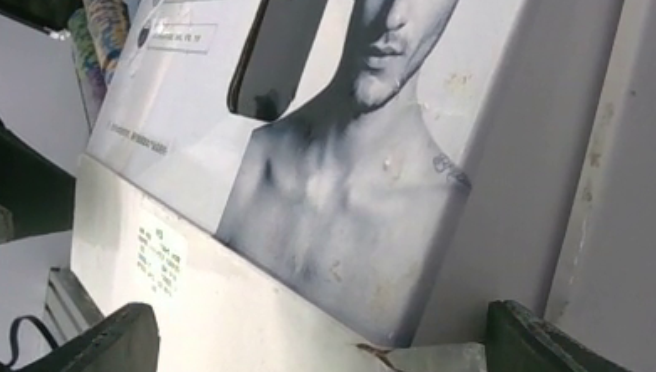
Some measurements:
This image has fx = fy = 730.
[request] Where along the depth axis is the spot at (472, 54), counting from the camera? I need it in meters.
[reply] It's roughly 0.141 meters from the lens.
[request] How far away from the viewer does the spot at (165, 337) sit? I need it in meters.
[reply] Looks like 0.210 meters.
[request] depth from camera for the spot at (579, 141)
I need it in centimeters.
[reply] 14.8 centimeters or so.
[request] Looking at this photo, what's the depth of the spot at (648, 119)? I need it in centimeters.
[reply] Maybe 15.2 centimeters.
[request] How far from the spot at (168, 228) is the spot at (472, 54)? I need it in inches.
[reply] About 4.6 inches apart.
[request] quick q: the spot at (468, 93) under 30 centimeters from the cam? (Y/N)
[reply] Y
